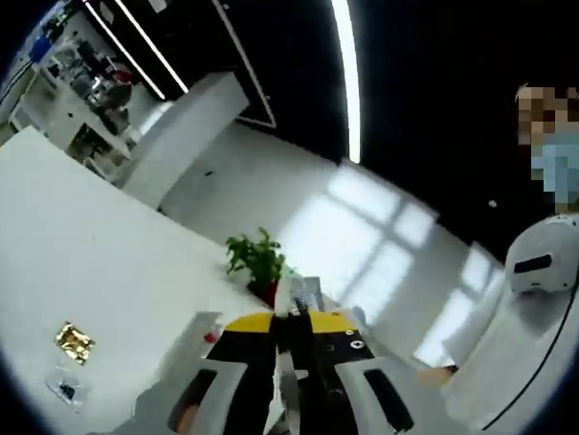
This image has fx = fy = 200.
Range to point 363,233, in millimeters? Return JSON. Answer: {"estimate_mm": 2556}
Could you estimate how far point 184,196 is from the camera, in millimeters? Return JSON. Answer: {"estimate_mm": 3433}
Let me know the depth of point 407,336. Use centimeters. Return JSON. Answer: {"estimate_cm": 192.1}
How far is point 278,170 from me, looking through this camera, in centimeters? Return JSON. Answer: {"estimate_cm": 319.1}
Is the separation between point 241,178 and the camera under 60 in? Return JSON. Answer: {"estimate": false}
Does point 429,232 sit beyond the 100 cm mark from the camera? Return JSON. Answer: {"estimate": true}
